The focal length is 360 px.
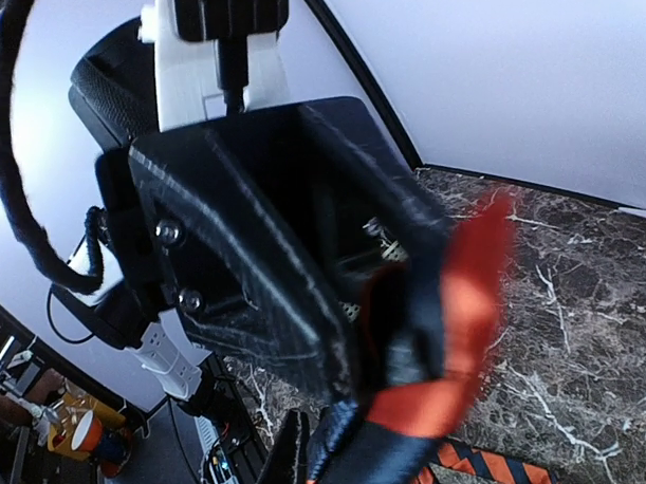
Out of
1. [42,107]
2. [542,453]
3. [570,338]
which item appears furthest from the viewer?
[42,107]

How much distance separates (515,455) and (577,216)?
1.359ft

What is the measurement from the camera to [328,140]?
0.292 feet

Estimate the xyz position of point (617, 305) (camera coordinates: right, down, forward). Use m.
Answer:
(0.416, 0.090, 0.388)

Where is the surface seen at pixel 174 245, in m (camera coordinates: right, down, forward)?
(-0.040, 0.001, 0.092)

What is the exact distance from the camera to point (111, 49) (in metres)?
0.138

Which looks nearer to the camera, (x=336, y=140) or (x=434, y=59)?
(x=336, y=140)

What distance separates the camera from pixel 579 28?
35.7 centimetres

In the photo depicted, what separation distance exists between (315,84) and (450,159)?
0.382 m

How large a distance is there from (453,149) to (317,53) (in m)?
0.400

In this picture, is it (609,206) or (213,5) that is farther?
(609,206)

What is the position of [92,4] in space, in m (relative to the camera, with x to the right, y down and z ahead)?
(-0.476, -0.495, 0.533)

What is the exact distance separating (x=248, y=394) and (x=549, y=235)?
0.648 meters

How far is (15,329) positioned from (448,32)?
3.583 feet

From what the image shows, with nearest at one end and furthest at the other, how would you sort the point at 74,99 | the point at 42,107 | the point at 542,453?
the point at 74,99 < the point at 542,453 < the point at 42,107

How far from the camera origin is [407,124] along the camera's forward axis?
89.1 cm

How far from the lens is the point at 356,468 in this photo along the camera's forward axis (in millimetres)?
62

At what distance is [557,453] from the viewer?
318 millimetres

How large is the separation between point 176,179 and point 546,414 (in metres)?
0.485

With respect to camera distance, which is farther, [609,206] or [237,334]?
[609,206]

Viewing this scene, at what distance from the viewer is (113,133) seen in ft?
0.528

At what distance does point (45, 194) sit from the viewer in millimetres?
601

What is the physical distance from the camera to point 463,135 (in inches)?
29.63
